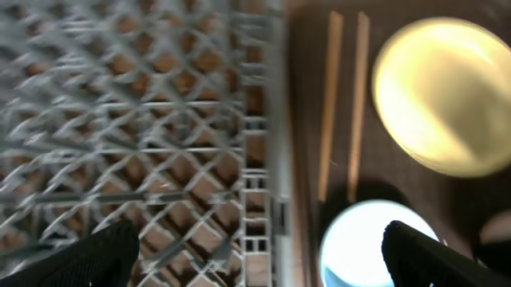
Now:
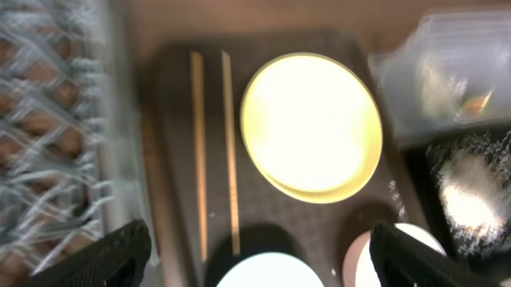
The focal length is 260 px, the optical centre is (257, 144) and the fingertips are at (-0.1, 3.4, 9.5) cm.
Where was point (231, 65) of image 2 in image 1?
[369, 28]
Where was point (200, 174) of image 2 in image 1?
[327, 124]
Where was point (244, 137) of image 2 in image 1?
[375, 98]
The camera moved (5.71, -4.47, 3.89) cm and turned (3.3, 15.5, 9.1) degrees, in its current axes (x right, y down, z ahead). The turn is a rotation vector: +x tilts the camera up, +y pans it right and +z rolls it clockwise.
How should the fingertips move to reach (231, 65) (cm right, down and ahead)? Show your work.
Same point in image 1: (369, 28)
Lens distortion: small
Without the rotation = (369, 28) rotated by (-3.3, -15.5, -9.1) degrees = (275, 43)
Parallax in x = 275 - 231 = 44 px
Pixels from centre = 275 - 257 = 18 px
Depth = (focal length * move right - pixels from centre * move ahead) / parallax = (260 * 5.71 - 18 * 3.89) / 44 = (1484.6 - 70.02) / 44 = 1414.58 / 44 = 32.1 cm
Right of the camera = (x - centre x) * depth / focal length = (231 - 257) * 32.1 / 260 = -3.2 cm
Down from the camera = (y - centre y) * depth / focal length = (65 - 144) * 32.1 / 260 = -9.8 cm
Offset = (right, down, depth) - fingertips = (-3.2, -9.8, 32.1) - (-0.1, 3.4, 9.5) = (-3.1, -13.2, 22.6) cm
Between the fingers? no
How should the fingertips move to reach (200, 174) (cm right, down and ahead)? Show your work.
Same point in image 1: (327, 124)
Lens distortion: small
Without the rotation = (327, 124) rotated by (-3.3, -15.5, -9.1) degrees = (253, 135)
Parallax in x = 253 - 200 = 53 px
Pixels from centre = 253 - 257 = -4 px
Depth = (focal length * move right - pixels from centre * move ahead) / parallax = (260 * 5.71 - (-4) * 3.89) / 53 = (1484.6 - (-15.56)) / 53 = 1500.16 / 53 = 28.3 cm
Right of the camera = (x - centre x) * depth / focal length = (200 - 257) * 28.3 / 260 = -6.2 cm
Down from the camera = (y - centre y) * depth / focal length = (174 - 144) * 28.3 / 260 = 3.3 cm
Offset = (right, down, depth) - fingertips = (-6.2, 3.3, 28.3) - (-0.1, 3.4, 9.5) = (-6.1, -0.1, 18.8) cm
Between the fingers? no
